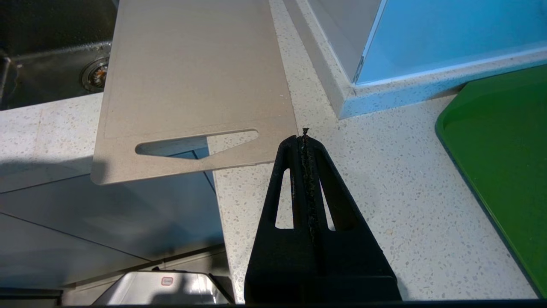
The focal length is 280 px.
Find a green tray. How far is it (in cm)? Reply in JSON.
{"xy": [490, 127], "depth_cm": 34.4}
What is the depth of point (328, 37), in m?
0.334
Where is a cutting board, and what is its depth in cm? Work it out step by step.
Position in the image: (196, 80)
Edge pixels: (104, 93), (283, 70)
Span in pixels = √((283 − 104)² + (93 − 70)²) = 180 px
True span ≈ 24.4 cm
Distance = focal length × true span ÷ span in pixels = 280 × 24.4 ÷ 180 = 38.0 cm
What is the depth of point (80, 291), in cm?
97.8
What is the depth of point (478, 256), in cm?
26.8
